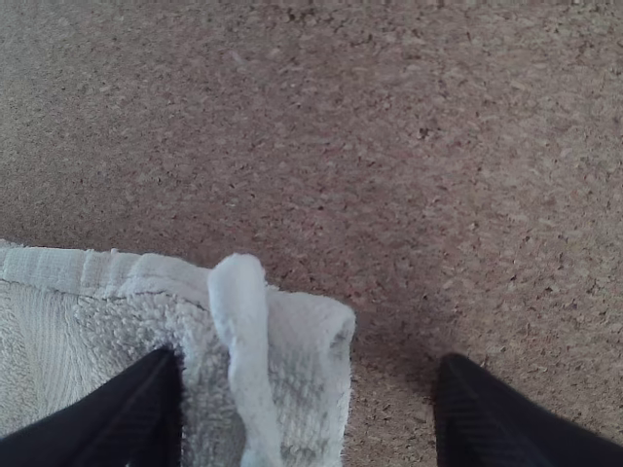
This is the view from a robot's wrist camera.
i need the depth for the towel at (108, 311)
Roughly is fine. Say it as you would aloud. ten centimetres
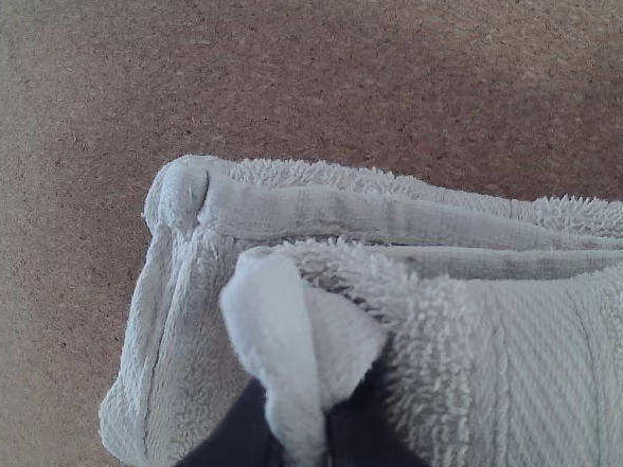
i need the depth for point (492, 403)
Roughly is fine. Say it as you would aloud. nine centimetres
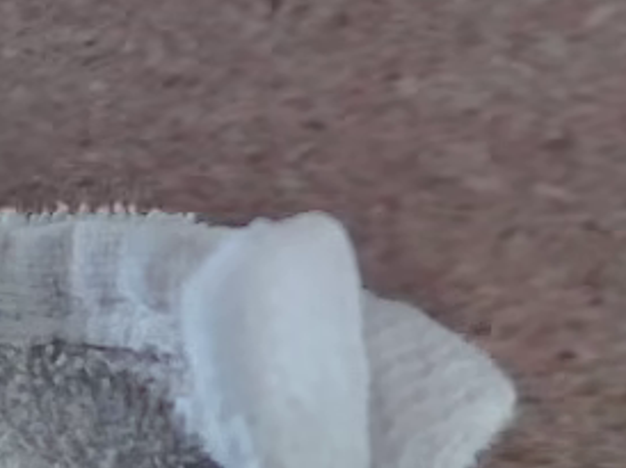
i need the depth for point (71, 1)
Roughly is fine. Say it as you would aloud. eleven centimetres
